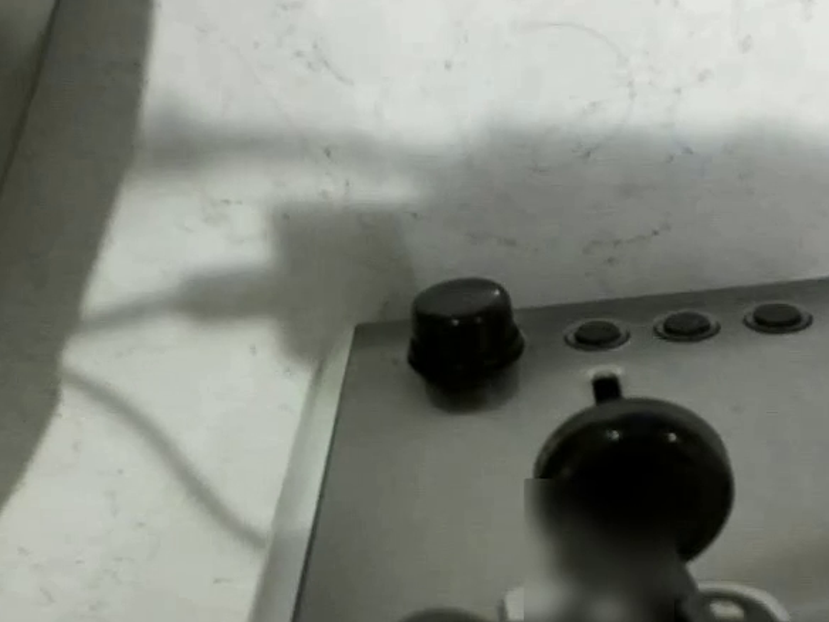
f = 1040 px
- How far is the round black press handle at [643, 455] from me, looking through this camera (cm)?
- 16.7 centimetres.
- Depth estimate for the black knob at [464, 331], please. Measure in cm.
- 25.0 centimetres.
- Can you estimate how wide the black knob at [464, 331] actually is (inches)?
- 1.1 inches.
